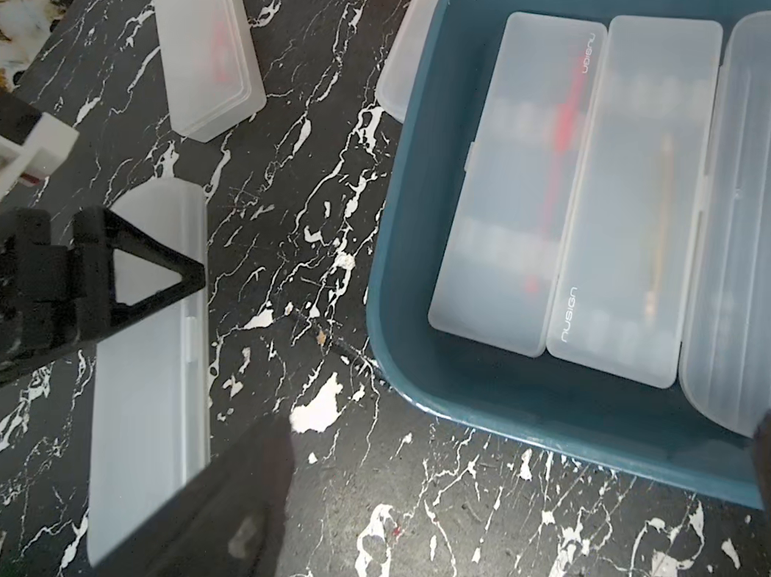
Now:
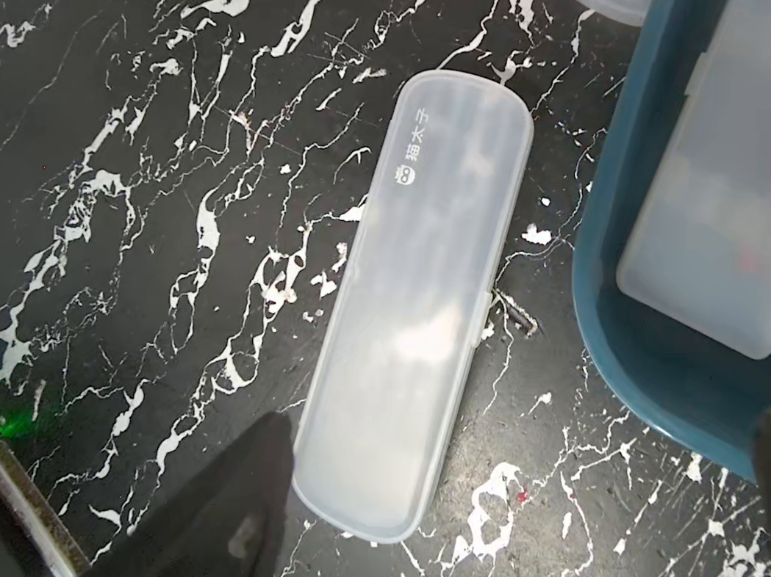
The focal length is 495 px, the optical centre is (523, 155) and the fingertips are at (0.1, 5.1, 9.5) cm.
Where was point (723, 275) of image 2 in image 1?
[505, 298]
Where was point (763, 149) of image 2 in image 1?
[525, 199]
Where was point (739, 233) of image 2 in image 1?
[516, 264]
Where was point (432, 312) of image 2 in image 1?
[317, 388]
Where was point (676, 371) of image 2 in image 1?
[484, 383]
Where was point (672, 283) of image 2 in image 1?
[469, 313]
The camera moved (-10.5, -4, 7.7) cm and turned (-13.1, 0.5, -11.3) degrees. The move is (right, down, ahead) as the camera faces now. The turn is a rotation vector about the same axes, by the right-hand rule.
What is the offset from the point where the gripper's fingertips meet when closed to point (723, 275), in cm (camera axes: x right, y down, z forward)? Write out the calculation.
Same point in image 1: (505, 298)
Lens distortion: small
Without the rotation = (505, 298) rotated by (13.1, -0.5, 11.3) degrees = (486, 175)
Disparity in x = 486 - 723 = -237 px
Pixels from centre = 486 - 523 = -37 px
Depth = (focal length × move right - pixels from centre × move ahead) / disparity = (495 × (-10.5) - (-37) × 7.7) / (-237) = (-5197.5 - (-284.9)) / (-237) = -4912.6 / (-237) = 20.7 cm
Right of the camera ≈ 8.4 cm
Down from the camera ≈ 4.7 cm
Offset = (right, down, depth) - fingertips = (8.4, 4.7, 20.7) - (0.1, 5.1, 9.5) = (8.3, -0.4, 11.2) cm
If I closed now, would that point be between the fingertips? no
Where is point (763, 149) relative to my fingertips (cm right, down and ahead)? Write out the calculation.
Same point in image 1: (525, 199)
Lens distortion: small
Without the rotation = (525, 199) rotated by (13.1, -0.5, 11.3) degrees = (523, 85)
Disparity in x = 523 - 763 = -240 px
Pixels from centre = 523 - 523 = 0 px
Depth = (focal length × move right - pixels from centre × move ahead) / disparity = (495 × (-10.5) - 0 × 7.7) / (-240) = (-5197.5 - 0) / (-240) = -5197.5 / (-240) = 21.7 cm
Right of the camera = (x - centre x) × depth / focal length = (763 - 523) × 21.7 / 495 = 10.5 cm
Down from the camera = (y - centre y) × depth / focal length = (149 - 155) × 21.7 / 495 = -0.3 cm
Offset = (right, down, depth) - fingertips = (10.5, -0.3, 21.7) - (0.1, 5.1, 9.5) = (10.4, -5.4, 12.2) cm
If I closed now, would that point be between the fingertips? no
